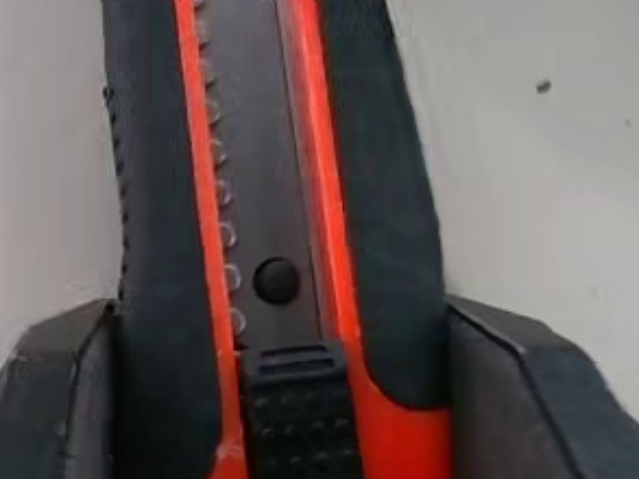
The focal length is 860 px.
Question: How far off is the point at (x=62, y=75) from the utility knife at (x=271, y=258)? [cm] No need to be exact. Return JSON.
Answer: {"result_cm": 3}

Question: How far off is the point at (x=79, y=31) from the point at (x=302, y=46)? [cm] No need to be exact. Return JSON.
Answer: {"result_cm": 3}

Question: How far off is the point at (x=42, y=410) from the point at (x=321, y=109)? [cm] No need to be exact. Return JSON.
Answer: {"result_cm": 5}

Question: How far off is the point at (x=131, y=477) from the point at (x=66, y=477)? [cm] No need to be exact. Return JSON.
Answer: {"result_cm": 2}

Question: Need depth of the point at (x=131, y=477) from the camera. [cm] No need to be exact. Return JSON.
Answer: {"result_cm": 9}

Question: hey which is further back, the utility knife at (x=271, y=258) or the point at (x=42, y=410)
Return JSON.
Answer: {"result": "utility knife at (x=271, y=258)"}

